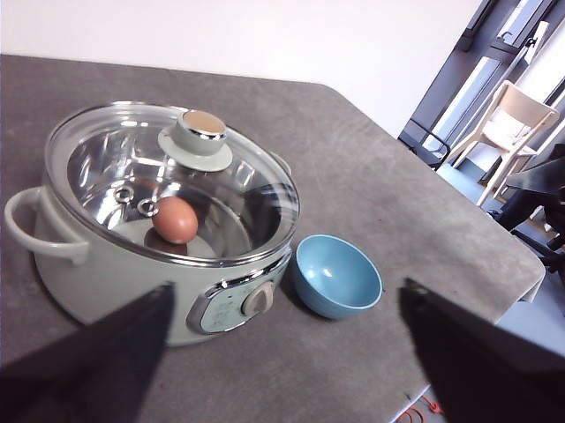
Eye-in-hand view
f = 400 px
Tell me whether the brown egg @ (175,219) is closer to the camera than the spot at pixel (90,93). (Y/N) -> Y
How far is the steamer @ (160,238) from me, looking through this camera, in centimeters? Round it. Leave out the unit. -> 44
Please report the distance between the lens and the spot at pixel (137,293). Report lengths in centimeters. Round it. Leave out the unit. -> 32
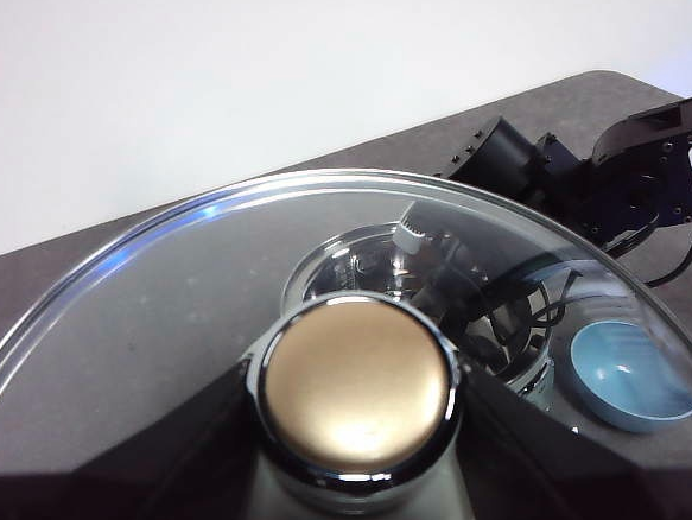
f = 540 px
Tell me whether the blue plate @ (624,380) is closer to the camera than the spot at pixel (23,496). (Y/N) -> N
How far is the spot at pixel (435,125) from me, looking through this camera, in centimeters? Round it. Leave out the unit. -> 101
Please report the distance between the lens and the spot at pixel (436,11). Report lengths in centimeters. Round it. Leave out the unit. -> 90
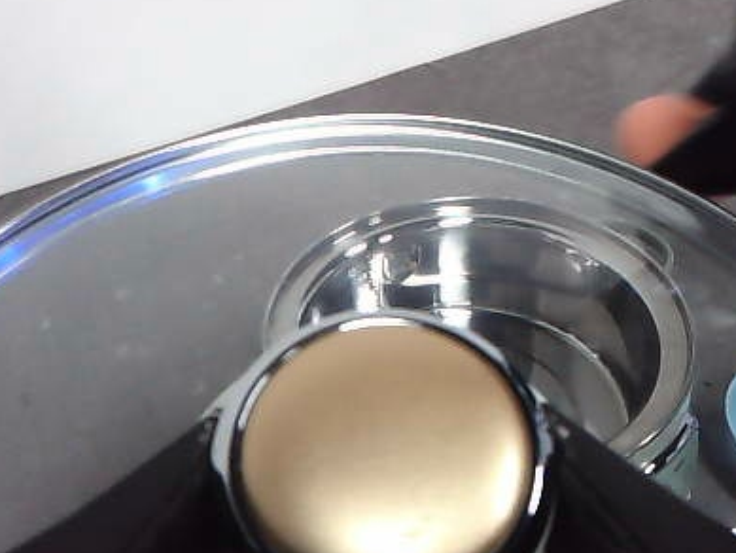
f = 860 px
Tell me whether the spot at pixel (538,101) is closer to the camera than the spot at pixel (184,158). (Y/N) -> N
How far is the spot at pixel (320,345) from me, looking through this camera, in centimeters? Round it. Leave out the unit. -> 11
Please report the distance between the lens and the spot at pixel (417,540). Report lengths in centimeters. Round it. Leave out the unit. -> 9
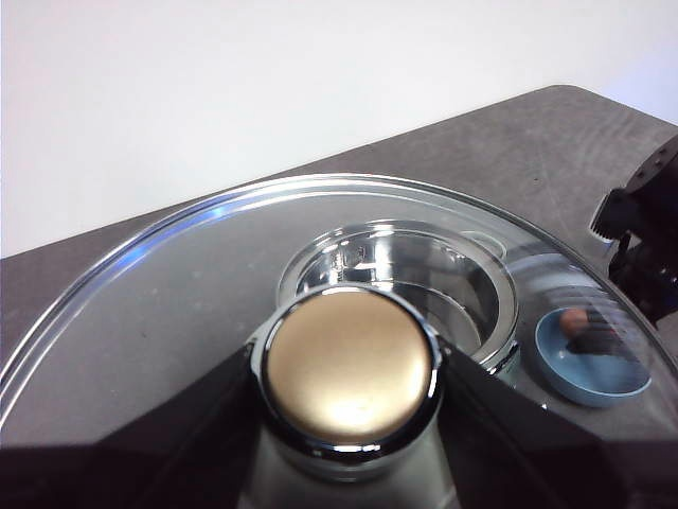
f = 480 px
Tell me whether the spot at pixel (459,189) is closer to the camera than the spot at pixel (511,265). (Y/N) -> N
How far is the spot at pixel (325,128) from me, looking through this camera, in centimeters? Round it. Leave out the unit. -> 93
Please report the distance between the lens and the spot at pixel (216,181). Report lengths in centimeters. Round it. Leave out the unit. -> 89
